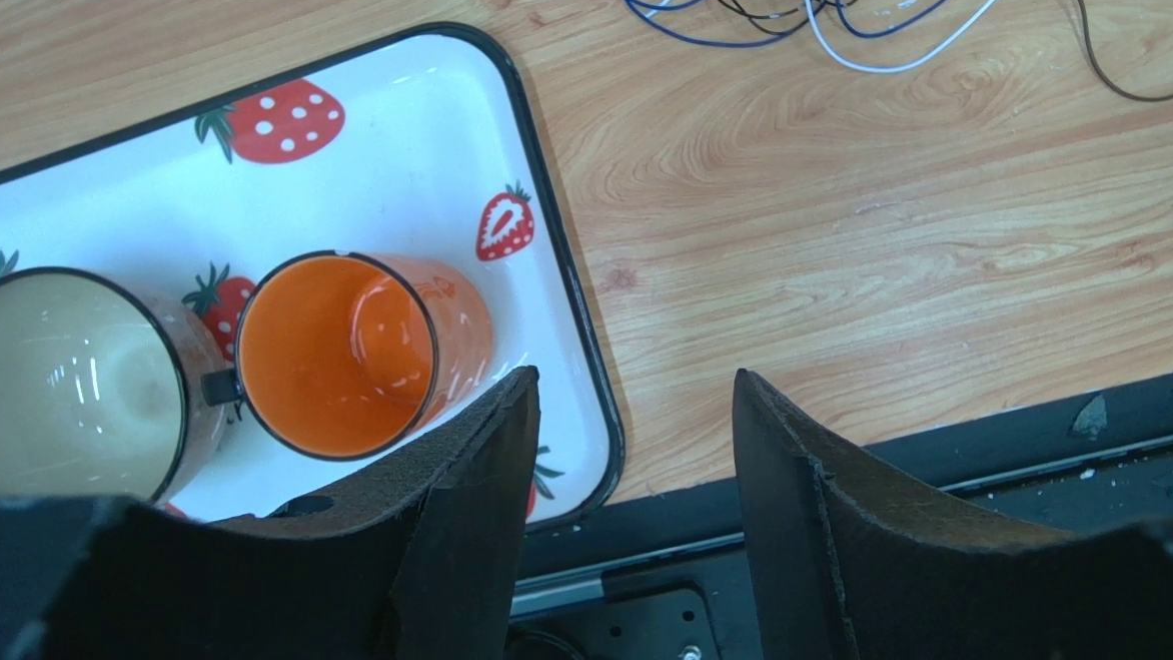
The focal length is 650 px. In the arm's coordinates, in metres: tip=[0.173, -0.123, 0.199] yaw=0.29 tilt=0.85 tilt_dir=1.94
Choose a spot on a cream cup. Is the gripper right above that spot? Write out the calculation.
Cream cup: at (79, 383)
Where the gripper would land: (671, 331)
Error right in the picture ~ -0.315 m
Error up in the picture ~ -0.030 m
Picture right, in the arm's axes = (cos(yaw), sin(yaw)) = (cos(0.29), sin(0.29)) = (0.958, 0.286)
Picture up, in the arm's axes = (-sin(yaw), cos(yaw)) = (-0.286, 0.958)
Move = error right * picture right + error up * picture up = -0.315 * (0.958, 0.286) + (-0.030) * (-0.286, 0.958) = (-0.293, -0.119) m
Goal = tip + move = (0.173, -0.123) + (-0.293, -0.119) = (-0.120, -0.242) m
Distance to move = sqrt((-0.293)**2 + (-0.119)**2) = 0.316 m
Lined up (within 0.02 m)? 0.316 >= 0.02, so no
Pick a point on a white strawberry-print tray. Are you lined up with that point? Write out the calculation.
White strawberry-print tray: at (425, 119)
Where the gripper would land: (671, 331)
Error right in the picture ~ -0.130 m
Error up in the picture ~ 0.111 m
Picture right, in the arm's axes = (cos(yaw), sin(yaw)) = (cos(0.29), sin(0.29)) = (0.958, 0.286)
Picture up, in the arm's axes = (-sin(yaw), cos(yaw)) = (-0.286, 0.958)
Move = error right * picture right + error up * picture up = -0.130 * (0.958, 0.286) + 0.111 * (-0.286, 0.958) = (-0.156, 0.069) m
Goal = tip + move = (0.173, -0.123) + (-0.156, 0.069) = (0.017, -0.054) m
Distance to move = sqrt((-0.156)**2 + 0.069**2) = 0.171 m
Lined up (within 0.02 m)? 0.171 >= 0.02, so no
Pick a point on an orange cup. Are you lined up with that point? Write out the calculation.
Orange cup: at (342, 353)
Where the gripper would land: (671, 331)
Error right in the picture ~ -0.168 m
Error up in the picture ~ -0.011 m
Picture right, in the arm's axes = (cos(yaw), sin(yaw)) = (cos(0.29), sin(0.29)) = (0.958, 0.286)
Picture up, in the arm's axes = (-sin(yaw), cos(yaw)) = (-0.286, 0.958)
Move = error right * picture right + error up * picture up = -0.168 * (0.958, 0.286) + (-0.011) * (-0.286, 0.958) = (-0.158, -0.059) m
Goal = tip + move = (0.173, -0.123) + (-0.158, -0.059) = (0.015, -0.182) m
Distance to move = sqrt((-0.158)**2 + (-0.059)**2) = 0.169 m
Lined up (within 0.02 m)? 0.169 >= 0.02, so no
